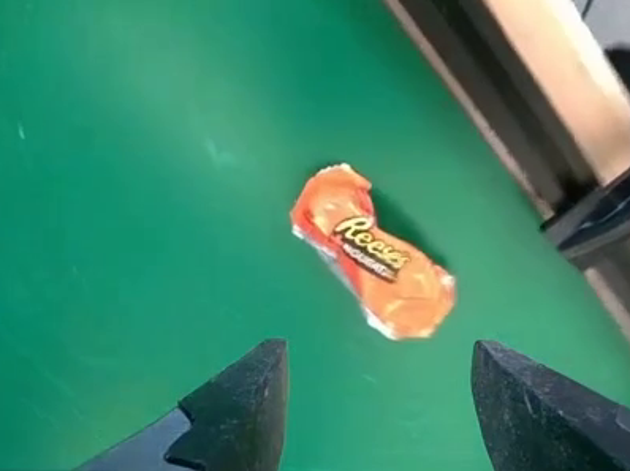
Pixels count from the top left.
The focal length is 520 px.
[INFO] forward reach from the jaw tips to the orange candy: 89 millimeters
